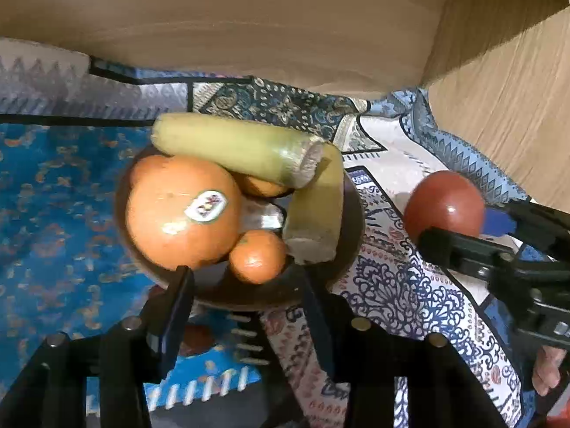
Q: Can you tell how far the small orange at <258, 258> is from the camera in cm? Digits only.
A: 14.6
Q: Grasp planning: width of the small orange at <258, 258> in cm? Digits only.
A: 3.0
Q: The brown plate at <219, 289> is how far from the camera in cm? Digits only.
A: 14.8
